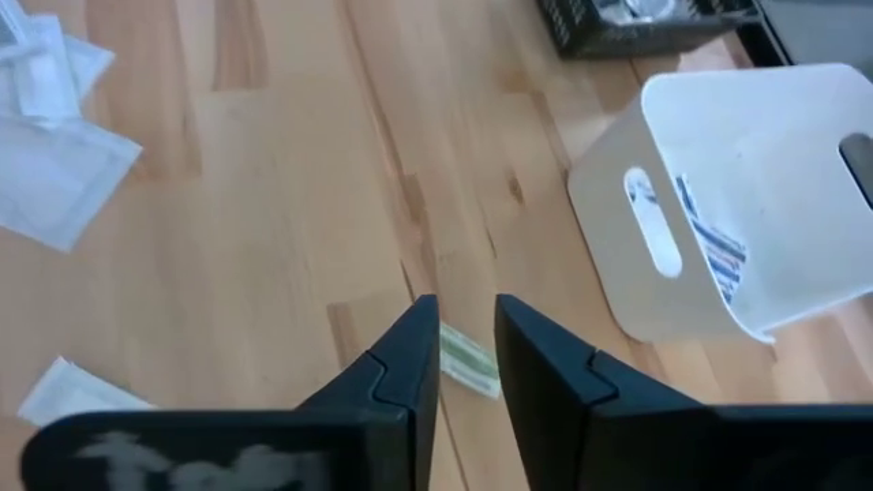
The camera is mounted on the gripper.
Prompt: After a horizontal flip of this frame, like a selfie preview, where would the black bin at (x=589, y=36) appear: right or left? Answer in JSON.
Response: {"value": "left"}

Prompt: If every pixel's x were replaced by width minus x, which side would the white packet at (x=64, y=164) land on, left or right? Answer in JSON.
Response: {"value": "right"}

